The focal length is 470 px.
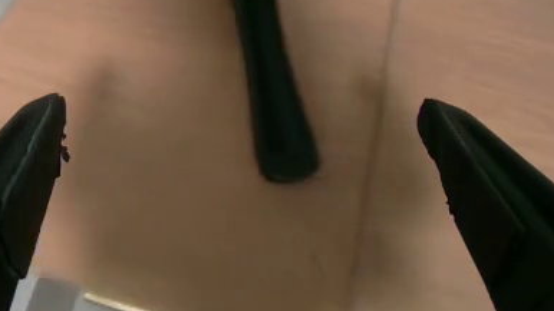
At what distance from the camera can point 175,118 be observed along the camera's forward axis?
181mm

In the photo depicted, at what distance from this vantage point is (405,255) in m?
0.171

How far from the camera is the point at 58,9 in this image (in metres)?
0.194

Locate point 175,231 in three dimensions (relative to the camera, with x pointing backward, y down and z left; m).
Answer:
(-0.166, 0.027, 0.036)

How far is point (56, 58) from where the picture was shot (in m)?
0.185

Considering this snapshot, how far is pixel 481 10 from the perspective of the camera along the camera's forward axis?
210 millimetres

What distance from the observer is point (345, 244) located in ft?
0.561

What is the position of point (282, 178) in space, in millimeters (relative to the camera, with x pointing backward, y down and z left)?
(-172, 8, -1)

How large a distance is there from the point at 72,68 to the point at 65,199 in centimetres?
5.7

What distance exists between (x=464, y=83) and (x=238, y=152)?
9.4 centimetres

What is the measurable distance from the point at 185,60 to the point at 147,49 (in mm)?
18

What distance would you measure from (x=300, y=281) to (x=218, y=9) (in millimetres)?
118

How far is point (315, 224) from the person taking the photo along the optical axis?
0.173 meters

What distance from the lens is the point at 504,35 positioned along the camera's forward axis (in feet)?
0.677

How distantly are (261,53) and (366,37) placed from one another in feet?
0.166

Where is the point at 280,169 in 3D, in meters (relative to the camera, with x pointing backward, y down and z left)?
(-0.172, 0.005, -0.001)

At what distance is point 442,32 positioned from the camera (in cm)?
20.4

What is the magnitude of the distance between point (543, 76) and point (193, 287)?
0.527 ft
